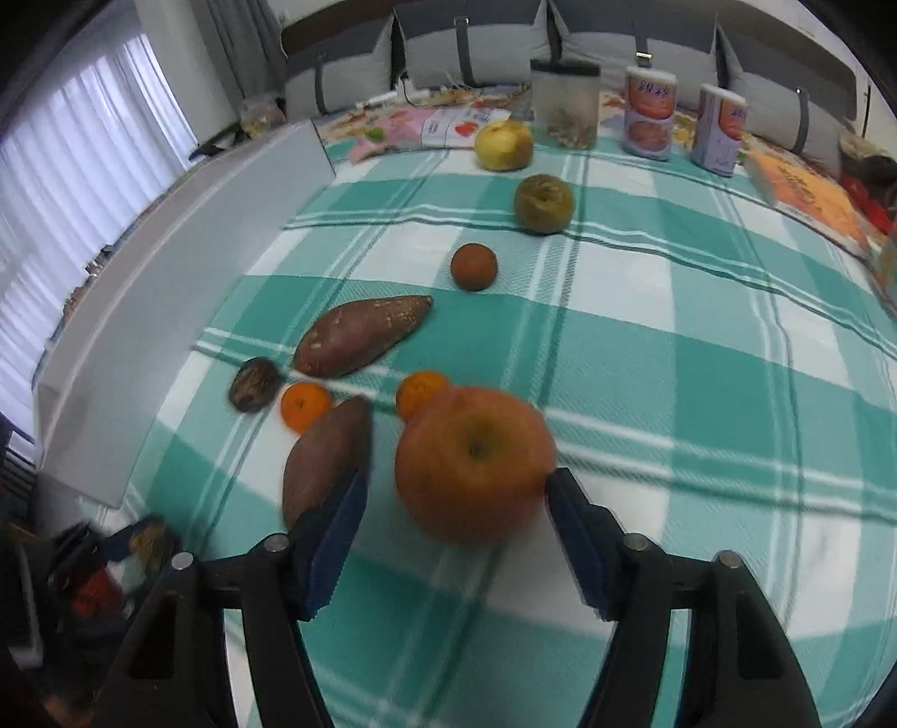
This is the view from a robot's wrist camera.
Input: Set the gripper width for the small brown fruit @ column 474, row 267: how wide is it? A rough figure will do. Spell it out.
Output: Thirty-two millimetres
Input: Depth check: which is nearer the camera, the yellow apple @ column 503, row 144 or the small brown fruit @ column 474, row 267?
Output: The small brown fruit
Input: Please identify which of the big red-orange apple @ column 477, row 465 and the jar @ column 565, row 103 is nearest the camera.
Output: The big red-orange apple
